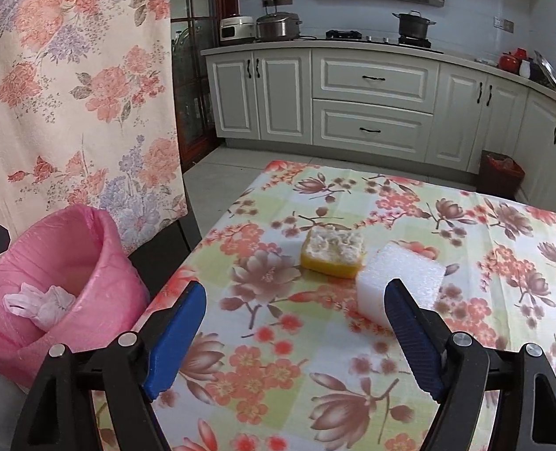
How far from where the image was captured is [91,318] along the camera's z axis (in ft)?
0.636

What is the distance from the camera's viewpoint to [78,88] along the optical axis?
34.4 cm

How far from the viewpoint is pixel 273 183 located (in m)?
0.429

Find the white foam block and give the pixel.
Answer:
(400, 272)

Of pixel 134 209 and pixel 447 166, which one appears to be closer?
pixel 134 209

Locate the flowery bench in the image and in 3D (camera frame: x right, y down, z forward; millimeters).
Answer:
(514, 276), at (288, 68, 235)

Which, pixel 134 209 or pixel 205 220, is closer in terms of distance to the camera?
pixel 134 209

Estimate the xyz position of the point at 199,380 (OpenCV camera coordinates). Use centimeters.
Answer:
(-7.0, 13.6, 20.4)

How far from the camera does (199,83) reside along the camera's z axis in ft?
5.922

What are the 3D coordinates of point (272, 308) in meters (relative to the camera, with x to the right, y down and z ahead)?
(-0.006, 0.081, 0.258)

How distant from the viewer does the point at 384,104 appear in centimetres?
135.2

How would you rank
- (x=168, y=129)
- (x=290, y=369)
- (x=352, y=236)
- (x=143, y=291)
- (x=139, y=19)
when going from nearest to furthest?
(x=290, y=369) < (x=352, y=236) < (x=143, y=291) < (x=139, y=19) < (x=168, y=129)

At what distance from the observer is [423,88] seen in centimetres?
119.1

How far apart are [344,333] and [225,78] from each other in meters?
1.814

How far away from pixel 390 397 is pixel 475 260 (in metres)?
0.200

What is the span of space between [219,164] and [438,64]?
5.035ft

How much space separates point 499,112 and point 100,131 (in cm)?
176.1

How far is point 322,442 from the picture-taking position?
155 mm

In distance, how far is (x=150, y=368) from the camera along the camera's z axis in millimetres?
66
